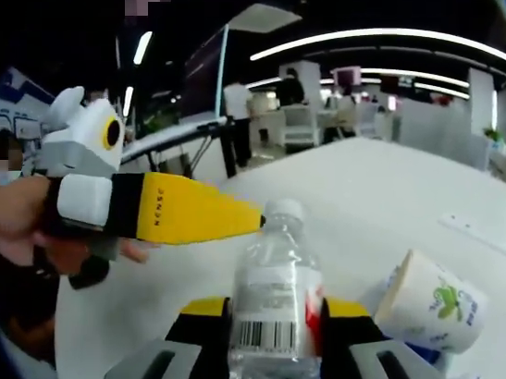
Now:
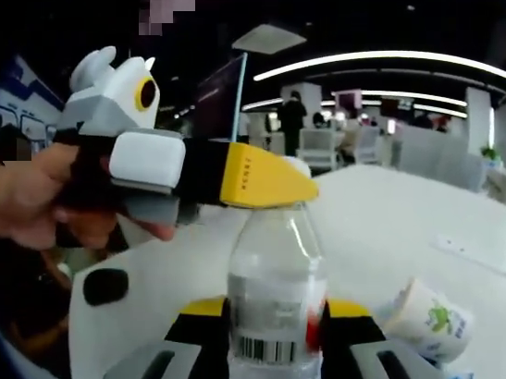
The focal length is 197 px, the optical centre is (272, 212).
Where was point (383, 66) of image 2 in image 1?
[382, 43]
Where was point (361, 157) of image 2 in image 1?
[362, 132]
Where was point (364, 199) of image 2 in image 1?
[359, 169]
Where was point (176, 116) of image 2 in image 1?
[172, 101]
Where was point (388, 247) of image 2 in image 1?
[385, 219]
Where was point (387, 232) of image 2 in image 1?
[383, 203]
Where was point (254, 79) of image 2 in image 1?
[251, 58]
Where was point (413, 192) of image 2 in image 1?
[413, 165]
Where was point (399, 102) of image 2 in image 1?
[399, 79]
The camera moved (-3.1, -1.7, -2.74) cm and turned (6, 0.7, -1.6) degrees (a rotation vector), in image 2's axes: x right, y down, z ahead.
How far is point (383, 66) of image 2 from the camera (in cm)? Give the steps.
Same point in image 1: (382, 43)
Lens distortion: too large to triangulate
Estimated depth ≈ 316.9 cm
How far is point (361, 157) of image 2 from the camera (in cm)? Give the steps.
Same point in image 1: (362, 132)
Lens distortion: too large to triangulate
Estimated depth ≈ 246.1 cm
